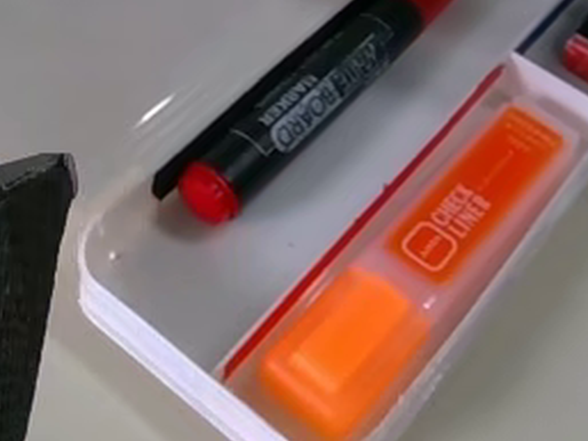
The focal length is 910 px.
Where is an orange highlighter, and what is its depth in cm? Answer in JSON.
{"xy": [339, 362], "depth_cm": 20.4}
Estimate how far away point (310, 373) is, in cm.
20.2
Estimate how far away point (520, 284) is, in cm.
23.8
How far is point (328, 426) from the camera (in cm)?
19.9
